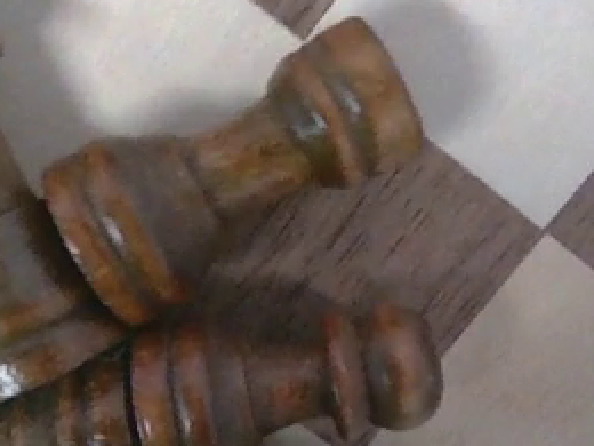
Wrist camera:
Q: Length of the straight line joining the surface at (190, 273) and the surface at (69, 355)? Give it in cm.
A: 1.2
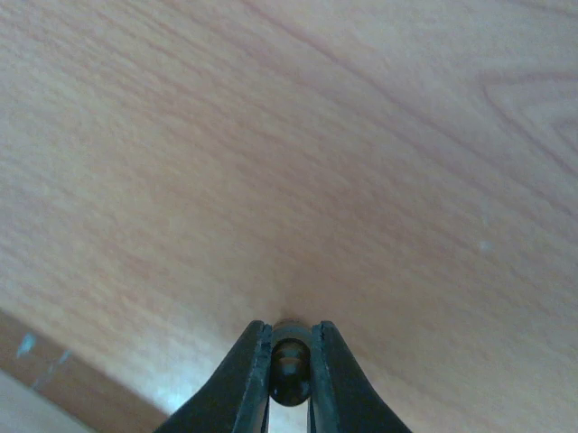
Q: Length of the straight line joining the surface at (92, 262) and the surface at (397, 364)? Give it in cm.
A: 10.0
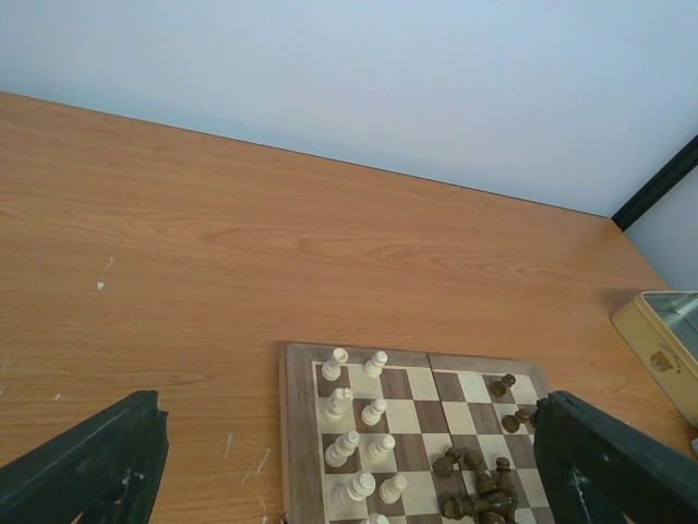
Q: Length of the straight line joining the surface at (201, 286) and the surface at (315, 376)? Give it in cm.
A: 14.8
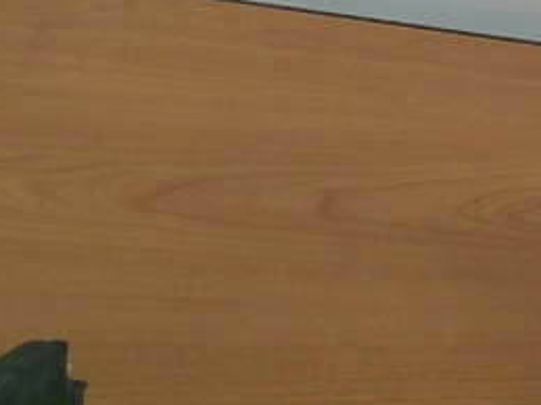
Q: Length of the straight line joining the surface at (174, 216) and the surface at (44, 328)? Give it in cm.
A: 9.3
